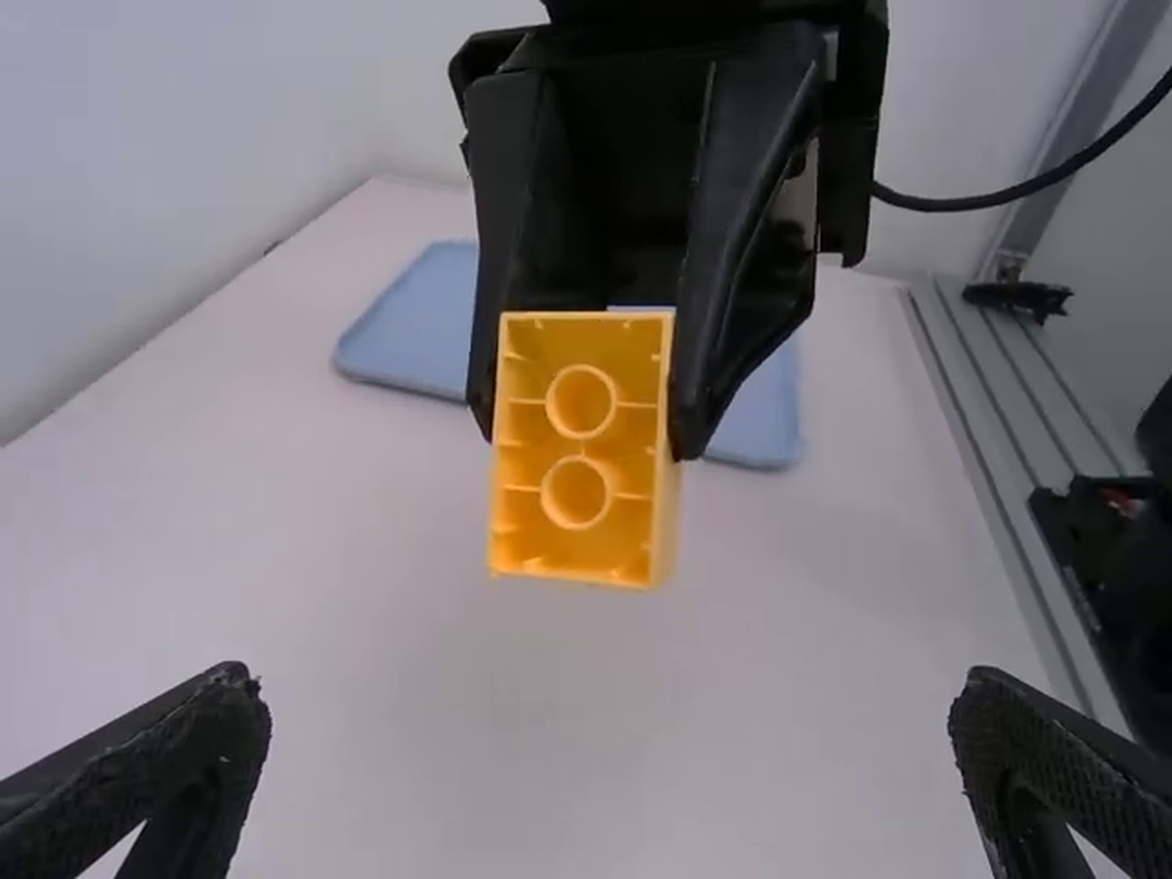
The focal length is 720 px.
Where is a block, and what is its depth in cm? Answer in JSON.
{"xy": [583, 467], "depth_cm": 12.4}
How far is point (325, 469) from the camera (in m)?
0.481
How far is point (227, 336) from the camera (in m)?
0.587
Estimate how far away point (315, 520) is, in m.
0.444
